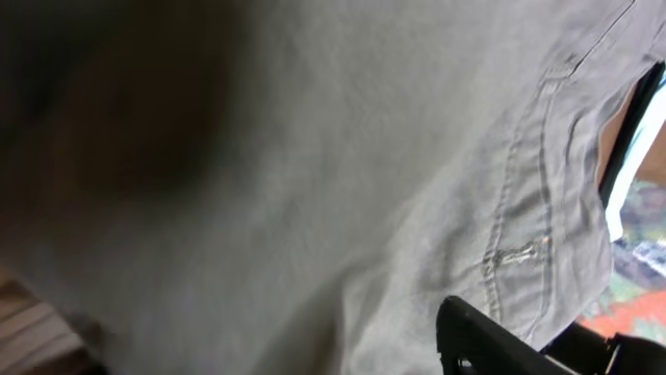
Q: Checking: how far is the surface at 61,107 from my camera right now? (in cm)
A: ~6.3 centimeters.
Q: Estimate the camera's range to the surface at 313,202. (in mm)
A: ~112 millimeters.
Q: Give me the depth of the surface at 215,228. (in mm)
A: ~91 millimeters.
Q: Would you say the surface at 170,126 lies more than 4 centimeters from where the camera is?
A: Yes.
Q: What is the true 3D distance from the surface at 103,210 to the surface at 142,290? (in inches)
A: ~0.9 inches.
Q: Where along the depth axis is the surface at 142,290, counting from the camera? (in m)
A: ~0.083 meters.
